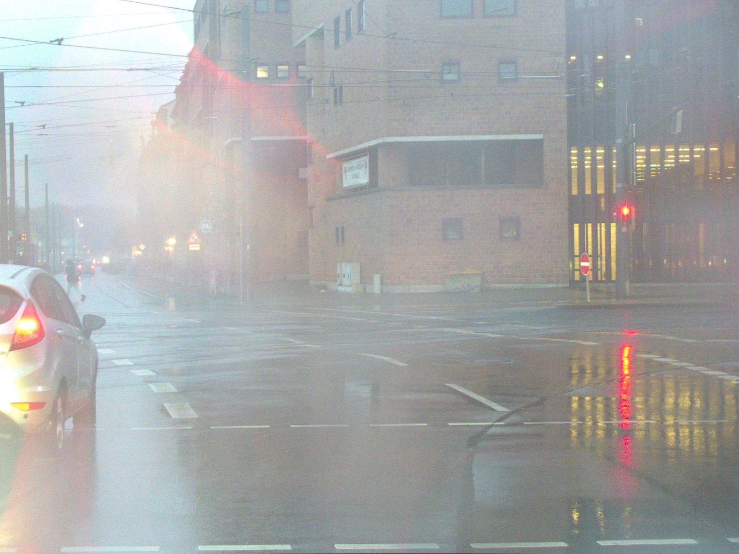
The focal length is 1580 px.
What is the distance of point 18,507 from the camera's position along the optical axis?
35.3 ft

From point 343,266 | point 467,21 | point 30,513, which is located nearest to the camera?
point 30,513

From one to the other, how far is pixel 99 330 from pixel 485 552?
3.87 meters

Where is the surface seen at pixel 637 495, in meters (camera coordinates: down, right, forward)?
(1.37, 1.69, 9.99)

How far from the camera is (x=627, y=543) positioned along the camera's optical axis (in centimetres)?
828

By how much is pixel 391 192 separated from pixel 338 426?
179 ft

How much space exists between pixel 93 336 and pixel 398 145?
2272 inches

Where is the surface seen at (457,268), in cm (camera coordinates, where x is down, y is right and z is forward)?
(-35, 371, 6667)

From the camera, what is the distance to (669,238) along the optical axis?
212 ft

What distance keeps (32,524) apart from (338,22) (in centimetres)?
6881

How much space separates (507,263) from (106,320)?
5601 cm

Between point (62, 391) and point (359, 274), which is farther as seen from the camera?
point (359, 274)

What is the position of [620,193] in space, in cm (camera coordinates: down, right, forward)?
(-346, 1046, 6585)

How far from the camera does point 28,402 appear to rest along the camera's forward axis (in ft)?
35.5

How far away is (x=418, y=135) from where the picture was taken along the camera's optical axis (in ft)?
219

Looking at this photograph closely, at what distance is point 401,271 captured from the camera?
66.8 m

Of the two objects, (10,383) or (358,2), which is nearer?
(10,383)

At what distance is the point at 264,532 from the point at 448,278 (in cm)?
5823

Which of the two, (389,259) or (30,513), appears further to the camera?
(389,259)

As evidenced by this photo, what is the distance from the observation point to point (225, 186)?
79299mm

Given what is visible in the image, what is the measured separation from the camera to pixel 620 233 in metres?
65.7

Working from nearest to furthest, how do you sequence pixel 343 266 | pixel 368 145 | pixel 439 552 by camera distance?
pixel 439 552 < pixel 368 145 < pixel 343 266

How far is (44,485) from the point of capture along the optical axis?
10.8 m
